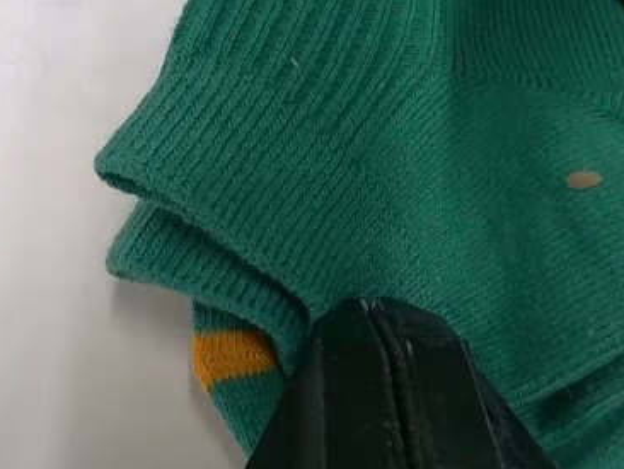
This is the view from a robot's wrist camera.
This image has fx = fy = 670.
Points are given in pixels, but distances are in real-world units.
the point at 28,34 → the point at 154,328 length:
3.0 in.
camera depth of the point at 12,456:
4.1 in.
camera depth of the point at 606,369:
3.4 in.
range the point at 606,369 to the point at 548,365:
0.3 in.
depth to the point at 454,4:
4.6 in.
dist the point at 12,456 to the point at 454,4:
4.1 in.
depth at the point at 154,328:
4.4 in.
